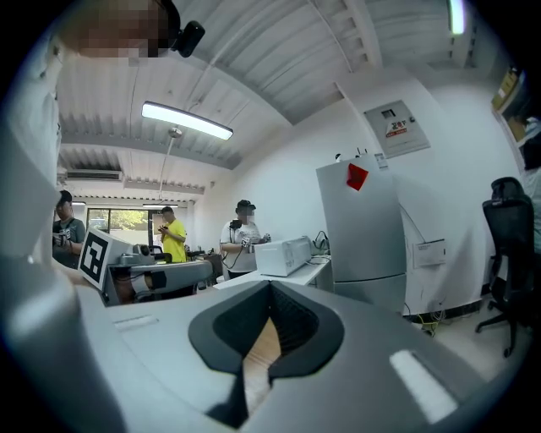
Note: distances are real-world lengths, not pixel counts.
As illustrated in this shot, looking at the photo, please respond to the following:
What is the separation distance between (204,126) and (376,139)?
1.945 metres

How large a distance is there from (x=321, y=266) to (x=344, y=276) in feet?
0.740

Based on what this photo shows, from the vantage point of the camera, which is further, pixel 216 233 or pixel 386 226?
pixel 216 233

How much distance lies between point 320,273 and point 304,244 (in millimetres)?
579

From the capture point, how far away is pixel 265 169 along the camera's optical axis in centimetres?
216.6

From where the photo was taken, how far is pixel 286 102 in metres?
1.526

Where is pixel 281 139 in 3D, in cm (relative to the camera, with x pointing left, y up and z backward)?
(-15.6, 130.3, -196.3)

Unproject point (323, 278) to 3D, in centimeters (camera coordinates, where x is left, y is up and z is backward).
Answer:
(-60.9, -73.9, -136.6)

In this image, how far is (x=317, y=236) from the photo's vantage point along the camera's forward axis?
5.094ft

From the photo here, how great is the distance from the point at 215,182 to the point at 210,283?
272.7 centimetres

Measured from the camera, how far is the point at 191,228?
453.2 cm

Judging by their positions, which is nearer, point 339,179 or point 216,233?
point 339,179

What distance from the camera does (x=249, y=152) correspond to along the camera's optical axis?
8.158 feet

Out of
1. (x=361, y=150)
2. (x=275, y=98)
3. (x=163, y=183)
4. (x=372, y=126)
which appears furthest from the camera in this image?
(x=163, y=183)

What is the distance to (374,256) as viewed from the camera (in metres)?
0.679

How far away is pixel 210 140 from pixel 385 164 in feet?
8.549

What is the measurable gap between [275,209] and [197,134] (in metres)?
1.898

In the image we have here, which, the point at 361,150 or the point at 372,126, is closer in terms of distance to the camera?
the point at 372,126

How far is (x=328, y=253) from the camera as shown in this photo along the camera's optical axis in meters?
1.293

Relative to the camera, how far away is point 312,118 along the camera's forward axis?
158.8cm

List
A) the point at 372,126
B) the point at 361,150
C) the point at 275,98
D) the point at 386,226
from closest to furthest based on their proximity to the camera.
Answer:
1. the point at 386,226
2. the point at 372,126
3. the point at 361,150
4. the point at 275,98

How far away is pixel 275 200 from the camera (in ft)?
6.576

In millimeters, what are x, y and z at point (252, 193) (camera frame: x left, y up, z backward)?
(368, 435, -2375)
